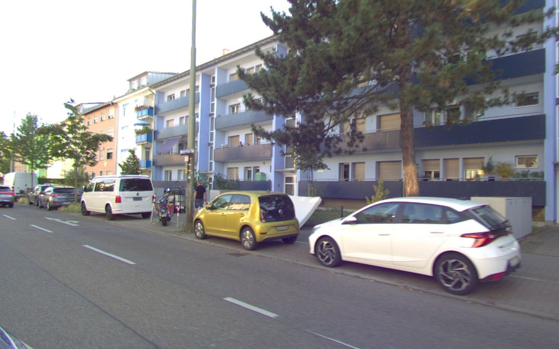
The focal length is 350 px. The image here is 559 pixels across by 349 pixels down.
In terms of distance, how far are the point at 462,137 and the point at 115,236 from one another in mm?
15318

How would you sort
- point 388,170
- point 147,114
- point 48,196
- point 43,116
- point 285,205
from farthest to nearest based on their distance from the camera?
point 147,114
point 43,116
point 48,196
point 388,170
point 285,205

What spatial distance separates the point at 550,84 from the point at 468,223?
42.3 feet

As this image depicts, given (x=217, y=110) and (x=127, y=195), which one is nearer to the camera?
(x=127, y=195)

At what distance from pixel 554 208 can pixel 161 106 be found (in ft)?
122

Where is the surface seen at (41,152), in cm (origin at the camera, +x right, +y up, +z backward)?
(-2136, 190, -3228)

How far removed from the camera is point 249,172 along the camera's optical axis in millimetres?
29765

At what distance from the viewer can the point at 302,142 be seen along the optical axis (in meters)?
14.5

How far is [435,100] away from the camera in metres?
9.05

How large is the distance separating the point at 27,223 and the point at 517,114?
2173cm

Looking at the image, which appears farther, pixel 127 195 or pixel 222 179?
pixel 222 179

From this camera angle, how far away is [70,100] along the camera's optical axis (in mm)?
21238

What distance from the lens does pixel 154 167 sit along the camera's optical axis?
39.2 m

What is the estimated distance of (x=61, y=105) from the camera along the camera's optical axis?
21388 millimetres

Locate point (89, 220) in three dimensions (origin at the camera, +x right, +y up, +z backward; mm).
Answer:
(-9217, -2152, -17363)

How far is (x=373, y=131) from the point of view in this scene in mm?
21066

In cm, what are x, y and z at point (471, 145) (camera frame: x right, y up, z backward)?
(913, 134, -1629)

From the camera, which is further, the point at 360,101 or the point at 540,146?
the point at 540,146

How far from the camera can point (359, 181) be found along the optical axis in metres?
20.4

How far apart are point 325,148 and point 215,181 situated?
17.6 m

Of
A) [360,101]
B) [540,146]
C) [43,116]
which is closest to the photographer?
[360,101]

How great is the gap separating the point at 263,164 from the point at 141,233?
630 inches

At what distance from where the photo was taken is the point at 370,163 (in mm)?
21124
